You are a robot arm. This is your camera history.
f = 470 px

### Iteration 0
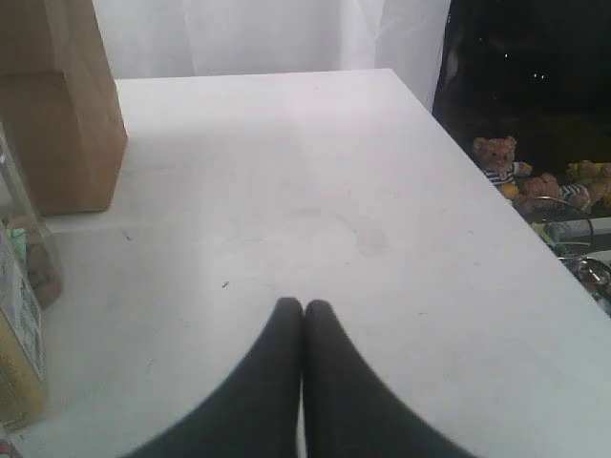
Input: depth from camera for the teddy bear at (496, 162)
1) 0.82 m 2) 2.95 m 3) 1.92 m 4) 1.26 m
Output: 4

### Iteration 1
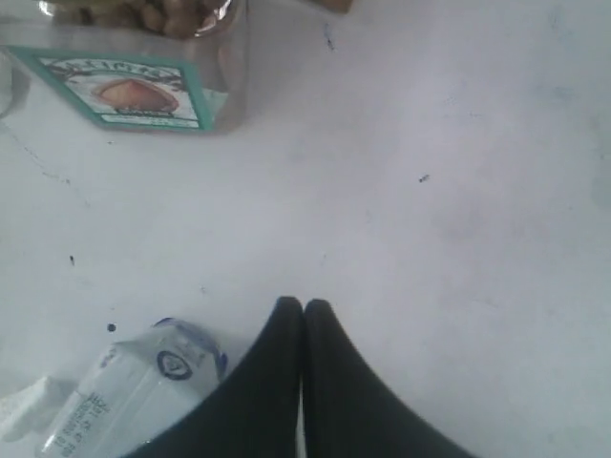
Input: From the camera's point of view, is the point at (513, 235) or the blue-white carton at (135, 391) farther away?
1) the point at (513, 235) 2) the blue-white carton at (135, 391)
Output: 1
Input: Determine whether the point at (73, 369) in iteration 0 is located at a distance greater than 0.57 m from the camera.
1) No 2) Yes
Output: 1

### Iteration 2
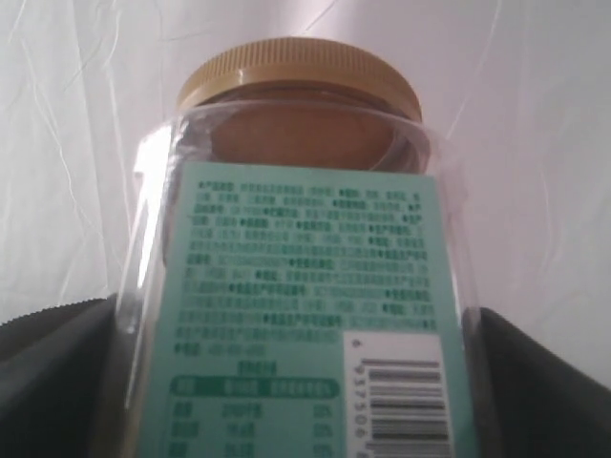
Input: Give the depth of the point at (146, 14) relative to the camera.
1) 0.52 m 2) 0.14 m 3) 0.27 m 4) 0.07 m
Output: 1
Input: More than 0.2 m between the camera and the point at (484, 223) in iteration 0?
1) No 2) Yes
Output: 2
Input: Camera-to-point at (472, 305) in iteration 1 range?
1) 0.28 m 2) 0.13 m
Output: 1
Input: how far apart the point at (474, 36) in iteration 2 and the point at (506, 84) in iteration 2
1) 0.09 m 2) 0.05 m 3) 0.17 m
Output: 2
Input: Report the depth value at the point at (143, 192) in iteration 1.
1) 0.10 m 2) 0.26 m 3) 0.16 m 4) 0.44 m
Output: 2
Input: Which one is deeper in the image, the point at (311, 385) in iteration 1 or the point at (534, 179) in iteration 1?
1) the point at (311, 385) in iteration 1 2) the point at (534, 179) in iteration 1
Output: 2
